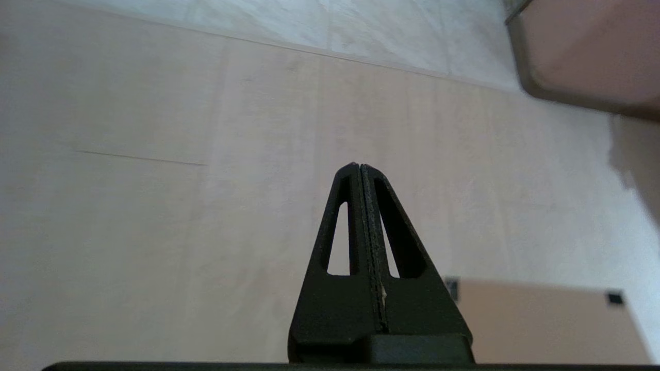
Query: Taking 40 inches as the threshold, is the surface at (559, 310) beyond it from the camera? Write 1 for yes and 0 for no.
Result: 0
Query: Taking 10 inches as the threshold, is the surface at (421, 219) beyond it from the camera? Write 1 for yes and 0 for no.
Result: 1
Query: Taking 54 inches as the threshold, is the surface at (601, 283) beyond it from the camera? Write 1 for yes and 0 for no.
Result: 0
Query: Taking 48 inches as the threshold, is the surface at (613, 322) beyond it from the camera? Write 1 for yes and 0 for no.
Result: 0
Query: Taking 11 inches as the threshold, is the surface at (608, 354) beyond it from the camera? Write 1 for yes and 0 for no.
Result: 1
